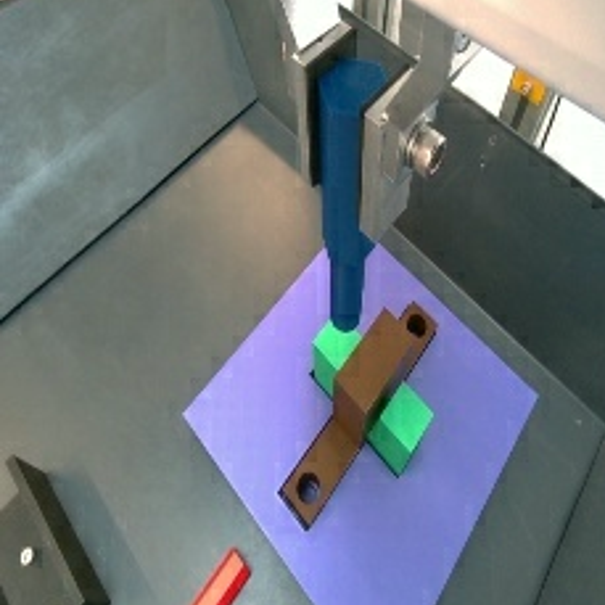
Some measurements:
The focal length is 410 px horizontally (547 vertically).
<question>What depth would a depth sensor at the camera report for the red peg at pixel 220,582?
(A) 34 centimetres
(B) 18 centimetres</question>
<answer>(A)</answer>
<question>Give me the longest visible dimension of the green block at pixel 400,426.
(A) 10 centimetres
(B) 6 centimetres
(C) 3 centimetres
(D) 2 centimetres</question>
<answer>(B)</answer>
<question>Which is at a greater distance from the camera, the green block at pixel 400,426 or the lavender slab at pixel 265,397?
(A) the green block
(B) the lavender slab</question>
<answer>(B)</answer>
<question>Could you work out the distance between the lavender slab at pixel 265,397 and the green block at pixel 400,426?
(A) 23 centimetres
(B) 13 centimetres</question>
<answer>(B)</answer>
